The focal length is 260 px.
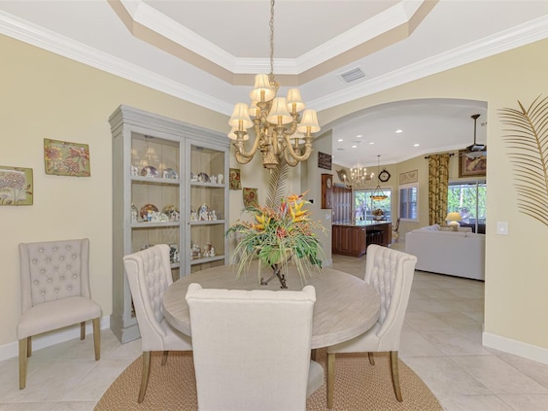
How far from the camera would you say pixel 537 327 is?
2307mm

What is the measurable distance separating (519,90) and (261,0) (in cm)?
240

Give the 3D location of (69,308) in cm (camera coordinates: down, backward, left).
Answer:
(84, -204, 167)

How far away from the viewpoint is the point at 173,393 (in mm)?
1789

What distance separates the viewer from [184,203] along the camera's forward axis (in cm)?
293

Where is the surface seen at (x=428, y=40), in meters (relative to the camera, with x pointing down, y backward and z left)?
(-1.53, -2.43, -1.43)

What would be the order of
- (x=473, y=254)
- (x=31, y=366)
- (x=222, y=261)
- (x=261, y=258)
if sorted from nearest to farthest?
(x=261, y=258) < (x=31, y=366) < (x=222, y=261) < (x=473, y=254)

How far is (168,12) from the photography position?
91.7 inches

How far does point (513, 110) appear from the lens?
94.2 inches

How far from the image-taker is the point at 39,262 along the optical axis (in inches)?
86.2

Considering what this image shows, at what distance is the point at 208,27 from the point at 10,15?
1.61 metres

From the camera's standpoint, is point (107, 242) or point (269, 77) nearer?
point (269, 77)

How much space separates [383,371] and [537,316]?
4.80ft

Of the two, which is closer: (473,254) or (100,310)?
(100,310)

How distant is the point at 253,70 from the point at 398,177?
860 cm

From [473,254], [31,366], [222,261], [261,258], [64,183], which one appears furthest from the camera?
[473,254]

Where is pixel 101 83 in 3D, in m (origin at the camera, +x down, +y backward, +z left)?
(-1.27, -2.62, 1.80)

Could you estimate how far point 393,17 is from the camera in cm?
239

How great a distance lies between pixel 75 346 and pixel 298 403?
94.0 inches

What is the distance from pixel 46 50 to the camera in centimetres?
228

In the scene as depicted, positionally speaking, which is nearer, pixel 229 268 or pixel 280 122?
pixel 280 122

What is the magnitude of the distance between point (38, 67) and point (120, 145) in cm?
94

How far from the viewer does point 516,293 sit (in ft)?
7.91
